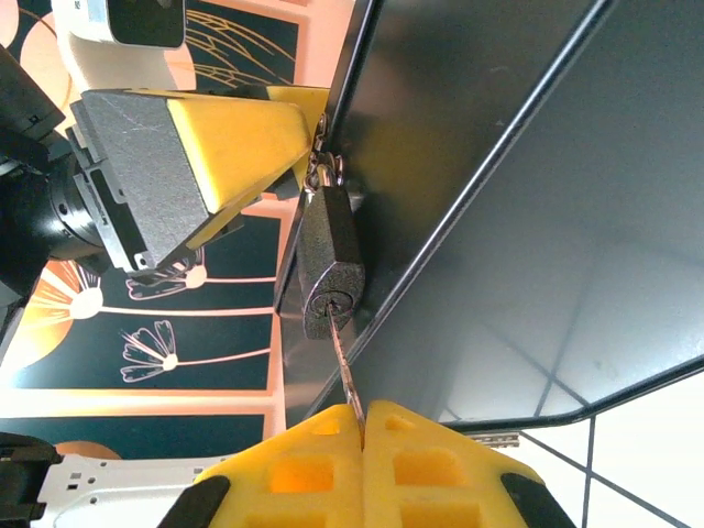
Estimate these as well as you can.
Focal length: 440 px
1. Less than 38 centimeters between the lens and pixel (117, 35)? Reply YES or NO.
YES
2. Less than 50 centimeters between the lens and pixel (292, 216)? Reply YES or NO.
NO
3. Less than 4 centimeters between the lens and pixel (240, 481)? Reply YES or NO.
NO
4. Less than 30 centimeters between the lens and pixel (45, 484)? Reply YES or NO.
NO
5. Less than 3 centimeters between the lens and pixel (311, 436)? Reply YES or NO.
NO
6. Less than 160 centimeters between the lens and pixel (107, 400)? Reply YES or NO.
YES
